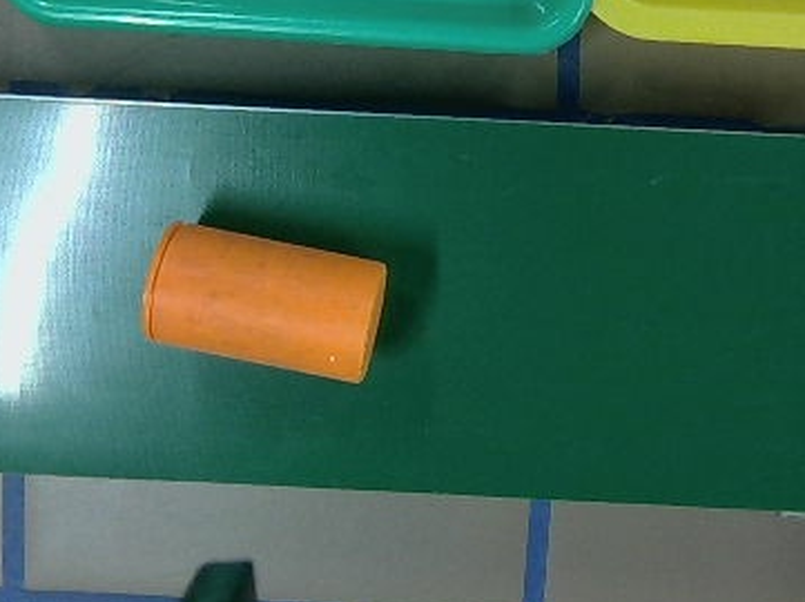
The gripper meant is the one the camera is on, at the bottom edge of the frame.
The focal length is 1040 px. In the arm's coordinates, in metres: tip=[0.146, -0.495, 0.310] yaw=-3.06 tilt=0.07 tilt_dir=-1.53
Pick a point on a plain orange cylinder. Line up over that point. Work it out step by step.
Plain orange cylinder: pixel (233, 295)
Going straight down, the gripper lands at: (519, 325)
Error right in the image ≈ -0.104 m
Error up in the image ≈ 0.019 m
Image right, in the arm's axes = (cos(yaw), sin(yaw)) = (cos(-3.06), sin(-3.06)) = (-0.997, -0.082)
Image up, in the arm's axes = (-sin(yaw), cos(yaw)) = (0.082, -0.997)
Move = error right × image right + error up × image up = -0.104 × (-0.997, -0.082) + 0.019 × (0.082, -0.997) = (0.105, -0.010) m
New position = tip + move = (0.146, -0.495) + (0.105, -0.010) = (0.251, -0.505) m
Length of the move = √(0.105² + (-0.010)²) = 0.105 m
Lined up before moving (within 0.02 m)? 0.105 ≥ 0.02, so no
